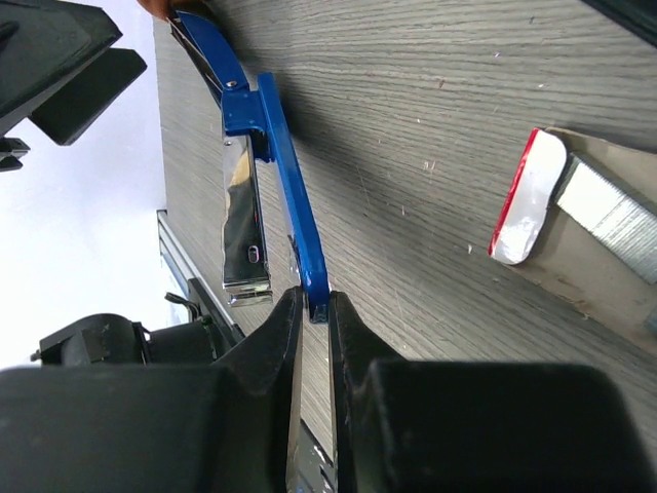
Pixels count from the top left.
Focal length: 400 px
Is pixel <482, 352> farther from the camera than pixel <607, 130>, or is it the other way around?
pixel <482, 352>
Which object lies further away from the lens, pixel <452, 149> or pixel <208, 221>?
pixel <208, 221>
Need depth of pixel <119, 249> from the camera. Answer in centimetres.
63.4
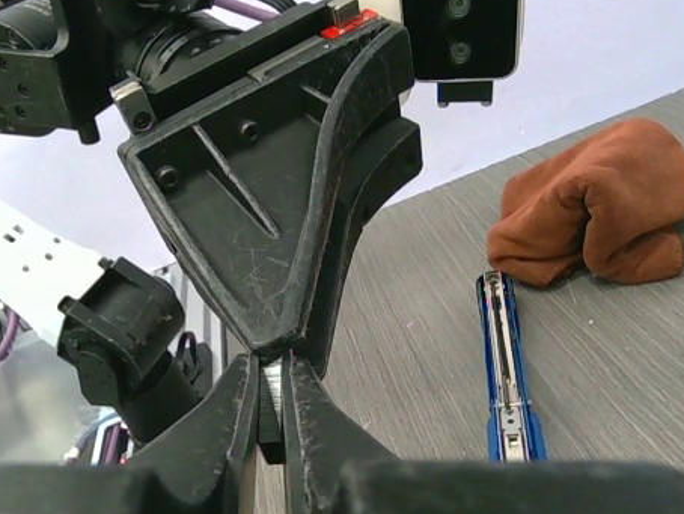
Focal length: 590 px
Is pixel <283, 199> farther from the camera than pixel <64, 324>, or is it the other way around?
pixel <64, 324>
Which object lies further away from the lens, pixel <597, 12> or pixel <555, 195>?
pixel <597, 12>
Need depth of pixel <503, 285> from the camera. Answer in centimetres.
47.2
